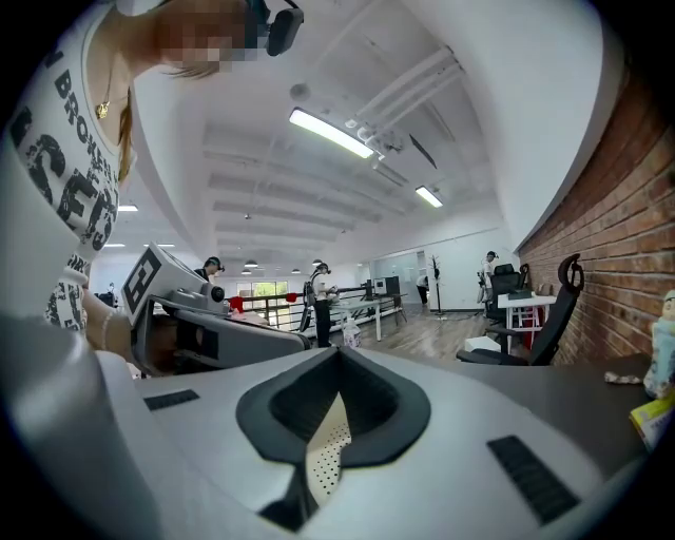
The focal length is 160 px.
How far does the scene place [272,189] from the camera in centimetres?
368.0

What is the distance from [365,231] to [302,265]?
301.3 cm

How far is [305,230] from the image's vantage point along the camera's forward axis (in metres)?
6.04

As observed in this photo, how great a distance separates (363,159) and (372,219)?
3.23 meters

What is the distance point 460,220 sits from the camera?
12.560 ft

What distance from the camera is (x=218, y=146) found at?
6.252 ft

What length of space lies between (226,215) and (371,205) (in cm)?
476.1

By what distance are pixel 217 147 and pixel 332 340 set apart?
169.96 inches

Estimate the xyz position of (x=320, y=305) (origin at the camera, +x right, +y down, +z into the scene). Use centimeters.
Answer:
(-32.9, 63.1, 269.6)

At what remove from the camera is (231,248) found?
5575 millimetres

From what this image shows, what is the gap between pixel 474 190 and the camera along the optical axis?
10.433 ft

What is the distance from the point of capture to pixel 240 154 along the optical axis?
2223mm

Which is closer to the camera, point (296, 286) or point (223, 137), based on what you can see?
point (223, 137)

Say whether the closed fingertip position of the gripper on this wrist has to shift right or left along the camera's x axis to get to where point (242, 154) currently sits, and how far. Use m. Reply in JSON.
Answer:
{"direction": "left", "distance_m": 1.732}

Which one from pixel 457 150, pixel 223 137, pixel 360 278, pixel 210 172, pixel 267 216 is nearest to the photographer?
pixel 223 137

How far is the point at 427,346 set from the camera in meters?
2.27

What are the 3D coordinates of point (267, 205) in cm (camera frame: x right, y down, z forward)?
(-219.0, -194.6, 443.7)

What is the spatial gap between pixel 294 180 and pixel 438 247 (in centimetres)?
445.6

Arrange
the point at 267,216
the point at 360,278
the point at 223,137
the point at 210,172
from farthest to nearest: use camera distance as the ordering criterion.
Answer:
the point at 360,278 → the point at 267,216 → the point at 210,172 → the point at 223,137

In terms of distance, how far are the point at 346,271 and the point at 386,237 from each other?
6.612ft

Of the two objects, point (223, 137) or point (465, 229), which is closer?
point (223, 137)

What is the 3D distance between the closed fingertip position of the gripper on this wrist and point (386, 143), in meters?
2.56

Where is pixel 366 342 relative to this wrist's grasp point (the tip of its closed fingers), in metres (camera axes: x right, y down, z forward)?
(0.546, 1.396, 2.847)

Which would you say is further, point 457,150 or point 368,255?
point 368,255

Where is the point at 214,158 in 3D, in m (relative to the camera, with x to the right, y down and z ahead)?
(-2.228, -1.973, 2.077)

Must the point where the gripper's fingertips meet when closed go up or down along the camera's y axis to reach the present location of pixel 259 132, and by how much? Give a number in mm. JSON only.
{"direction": "up", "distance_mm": 2191}

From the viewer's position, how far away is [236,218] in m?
4.65
